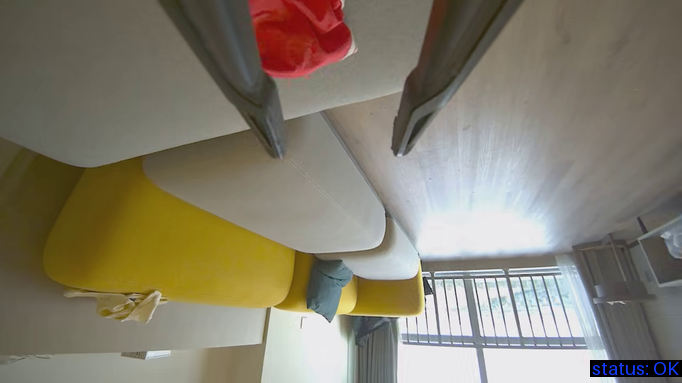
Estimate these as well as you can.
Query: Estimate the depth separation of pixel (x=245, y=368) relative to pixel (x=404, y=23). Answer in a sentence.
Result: I'd say 1.46 m.
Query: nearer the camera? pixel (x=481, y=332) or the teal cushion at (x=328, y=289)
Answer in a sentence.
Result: The teal cushion at (x=328, y=289) is closest.
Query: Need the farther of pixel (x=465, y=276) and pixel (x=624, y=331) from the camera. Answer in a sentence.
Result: Pixel (x=465, y=276) is further.
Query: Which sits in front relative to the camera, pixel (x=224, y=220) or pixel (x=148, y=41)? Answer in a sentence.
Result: Pixel (x=148, y=41) is closer.
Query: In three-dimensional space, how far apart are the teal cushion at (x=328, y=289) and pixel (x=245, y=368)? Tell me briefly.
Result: Close to 0.84 m.
